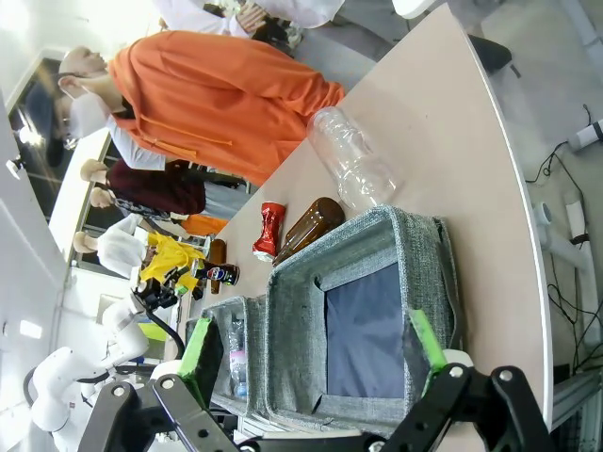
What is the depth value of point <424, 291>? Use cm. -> about 28.7cm
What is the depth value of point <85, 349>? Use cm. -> about 491.1cm
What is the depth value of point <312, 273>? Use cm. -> about 52.2cm
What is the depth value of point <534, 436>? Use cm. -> about 6.4cm
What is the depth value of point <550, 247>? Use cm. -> about 64.8cm
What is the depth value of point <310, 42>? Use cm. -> about 316.4cm
